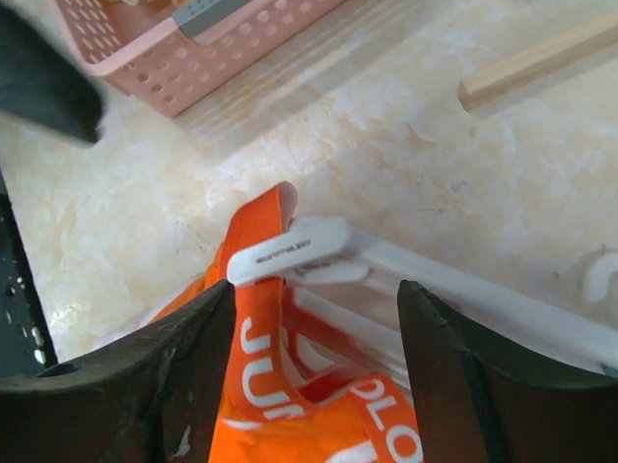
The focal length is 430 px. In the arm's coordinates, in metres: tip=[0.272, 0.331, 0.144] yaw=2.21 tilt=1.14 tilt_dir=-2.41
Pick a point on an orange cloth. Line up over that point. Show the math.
Orange cloth: at (340, 418)
Going straight down, the gripper lands at: (346, 303)
Gap right in the picture ≈ -0.008 m
Gap up in the picture ≈ -0.058 m
Picture right, in the arm's axes = (cos(yaw), sin(yaw)) = (cos(2.21), sin(2.21)) = (-0.597, 0.803)
Picture up, in the arm's axes = (-sin(yaw), cos(yaw)) = (-0.803, -0.597)
Move = gap right × picture right + gap up × picture up = -0.008 × (-0.597, 0.803) + (-0.058) × (-0.803, -0.597) = (0.051, 0.028) m
New position = tip + move = (0.272, 0.331) + (0.051, 0.028) = (0.323, 0.359) m
Distance to move = √(0.051² + 0.028²) = 0.058 m
Lined up before the move (within 0.02 m)? 0.058 ≥ 0.02, so no
